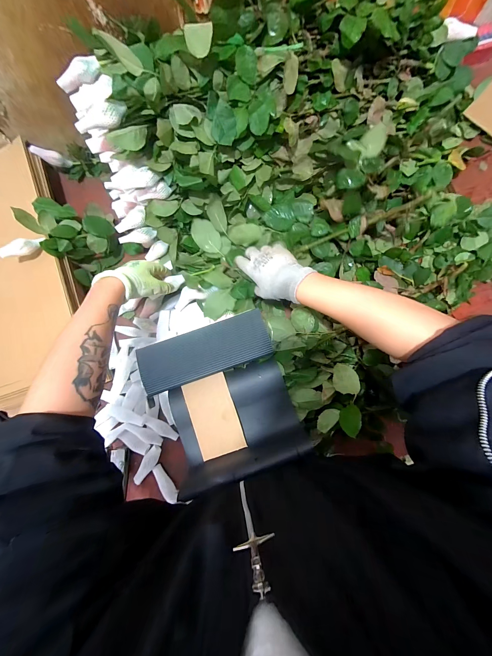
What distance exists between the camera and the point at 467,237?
561mm

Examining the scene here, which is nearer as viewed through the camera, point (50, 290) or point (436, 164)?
point (436, 164)

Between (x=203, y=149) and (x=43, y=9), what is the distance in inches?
13.44

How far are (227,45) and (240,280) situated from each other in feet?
1.24

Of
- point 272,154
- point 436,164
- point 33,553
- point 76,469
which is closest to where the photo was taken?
point 33,553

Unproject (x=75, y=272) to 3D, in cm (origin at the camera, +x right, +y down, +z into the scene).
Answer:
(-37.8, -12.4, 54.9)

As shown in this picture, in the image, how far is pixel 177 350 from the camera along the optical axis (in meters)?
0.39

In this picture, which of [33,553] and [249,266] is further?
[249,266]

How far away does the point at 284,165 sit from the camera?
0.53 m

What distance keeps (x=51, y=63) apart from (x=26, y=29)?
0.172 ft

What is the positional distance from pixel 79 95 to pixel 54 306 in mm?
466

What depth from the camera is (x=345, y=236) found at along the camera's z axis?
0.50 meters

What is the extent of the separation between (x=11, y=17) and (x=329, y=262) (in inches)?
27.69

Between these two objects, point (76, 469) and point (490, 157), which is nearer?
point (76, 469)

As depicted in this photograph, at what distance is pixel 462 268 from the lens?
1.647 feet

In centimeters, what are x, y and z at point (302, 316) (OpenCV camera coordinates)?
(10.9, -2.1, 47.4)

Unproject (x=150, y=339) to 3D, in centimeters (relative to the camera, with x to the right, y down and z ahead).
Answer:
(-21.9, 2.7, 56.9)

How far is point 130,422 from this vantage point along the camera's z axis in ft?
1.74

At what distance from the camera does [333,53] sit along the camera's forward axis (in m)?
0.46

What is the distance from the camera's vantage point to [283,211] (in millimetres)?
509

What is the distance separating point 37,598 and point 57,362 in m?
0.22

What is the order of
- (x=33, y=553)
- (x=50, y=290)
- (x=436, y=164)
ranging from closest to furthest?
(x=33, y=553) < (x=436, y=164) < (x=50, y=290)

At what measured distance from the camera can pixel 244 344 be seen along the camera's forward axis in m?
0.40
